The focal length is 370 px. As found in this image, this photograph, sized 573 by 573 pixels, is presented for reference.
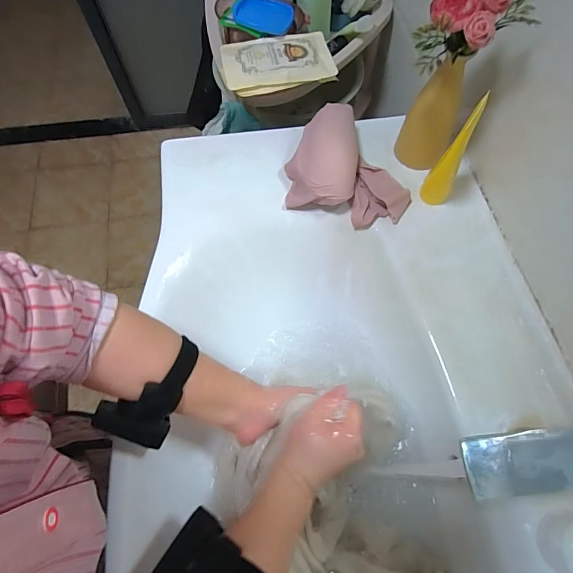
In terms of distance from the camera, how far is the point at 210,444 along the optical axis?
0.480m

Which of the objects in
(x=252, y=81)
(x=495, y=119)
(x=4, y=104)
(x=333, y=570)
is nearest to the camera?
(x=333, y=570)

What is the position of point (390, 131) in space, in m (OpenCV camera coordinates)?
(0.160, -0.238, 0.562)

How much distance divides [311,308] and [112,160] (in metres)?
1.501

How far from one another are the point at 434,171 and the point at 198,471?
477 mm

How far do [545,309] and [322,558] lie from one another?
39.1 cm

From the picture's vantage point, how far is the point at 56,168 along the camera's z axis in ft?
5.508

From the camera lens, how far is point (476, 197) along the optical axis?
0.516 metres

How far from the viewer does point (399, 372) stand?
0.514 m

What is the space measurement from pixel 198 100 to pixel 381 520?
3.569ft

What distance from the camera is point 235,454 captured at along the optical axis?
0.472 metres

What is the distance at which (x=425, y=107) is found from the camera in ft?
1.610

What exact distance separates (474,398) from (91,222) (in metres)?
1.391

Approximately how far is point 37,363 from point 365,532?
0.400m

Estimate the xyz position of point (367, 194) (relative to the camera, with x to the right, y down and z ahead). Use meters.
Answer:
(0.116, -0.130, 0.522)

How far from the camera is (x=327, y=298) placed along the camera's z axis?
549mm

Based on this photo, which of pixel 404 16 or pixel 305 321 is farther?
pixel 404 16

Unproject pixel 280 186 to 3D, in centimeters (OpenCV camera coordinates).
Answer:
(-0.8, -14.5, 53.9)

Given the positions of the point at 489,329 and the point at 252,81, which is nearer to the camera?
the point at 489,329

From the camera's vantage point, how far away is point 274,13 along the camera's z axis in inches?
25.60

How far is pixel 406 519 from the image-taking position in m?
0.437

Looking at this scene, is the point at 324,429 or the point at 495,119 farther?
the point at 495,119

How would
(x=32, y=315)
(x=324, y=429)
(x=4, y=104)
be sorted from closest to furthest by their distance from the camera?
(x=32, y=315) → (x=324, y=429) → (x=4, y=104)
